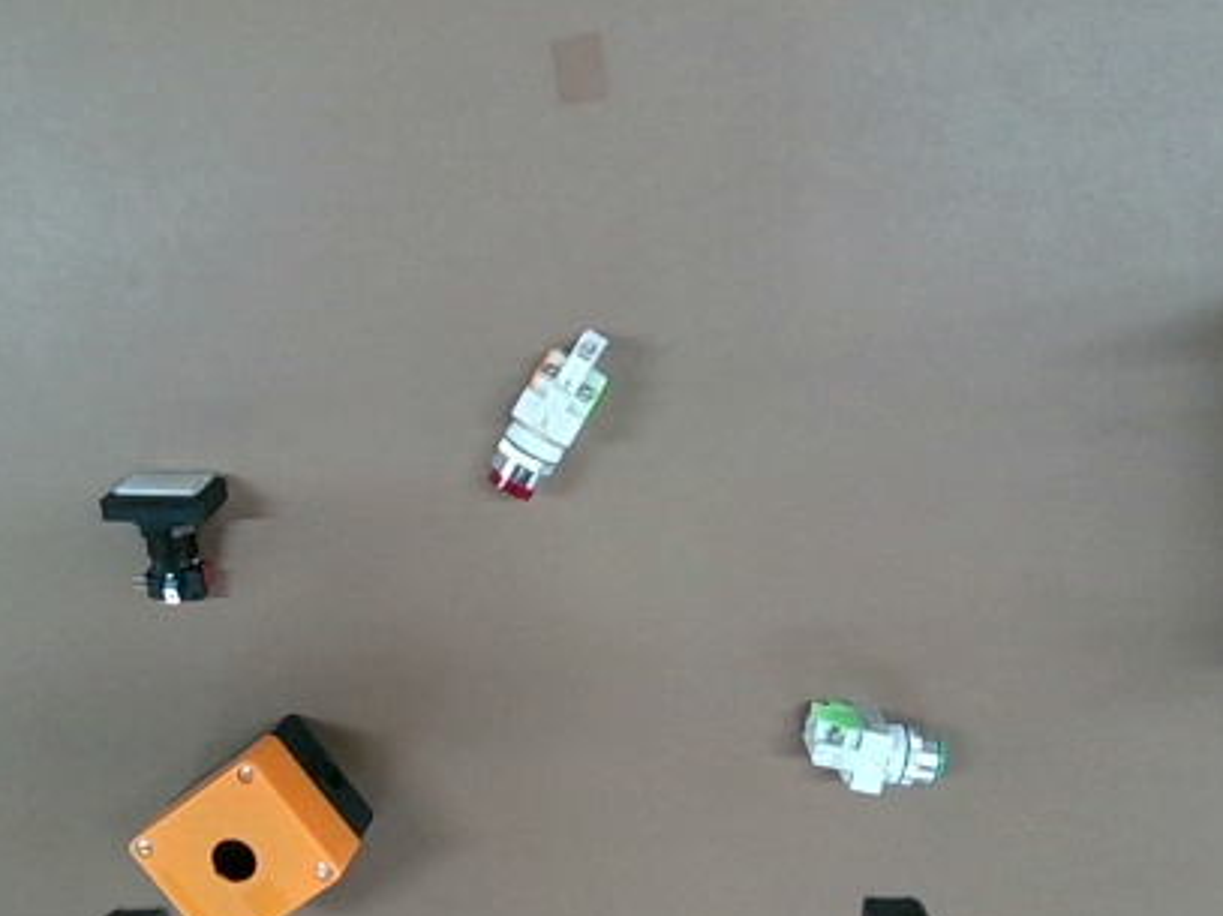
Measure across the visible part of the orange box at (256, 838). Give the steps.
Real span ≈ 7.3 cm
Endpoints: (211, 779), (305, 903)
Span in pixels = √((305 - 211)² + (903 - 779)²) = 156 px
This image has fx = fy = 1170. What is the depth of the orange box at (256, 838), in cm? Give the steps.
Distance = focal length · real span / span in pixels = 1170 · 7.3 / 156 = 54.8 cm
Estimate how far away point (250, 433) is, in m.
0.57
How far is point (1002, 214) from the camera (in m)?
0.53
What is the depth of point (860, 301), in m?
0.54
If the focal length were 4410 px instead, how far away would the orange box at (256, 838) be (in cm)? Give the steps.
Distance = focal length · real span / span in pixels = 4410 · 7.3 / 156 = 206.4 cm
